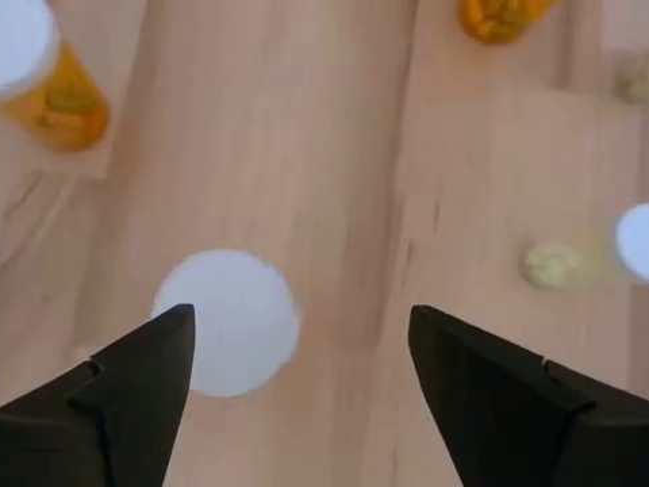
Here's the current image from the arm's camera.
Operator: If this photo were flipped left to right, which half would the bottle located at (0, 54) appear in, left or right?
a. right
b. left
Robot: a. right
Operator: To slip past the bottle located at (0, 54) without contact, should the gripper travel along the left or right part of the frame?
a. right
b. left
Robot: a. right
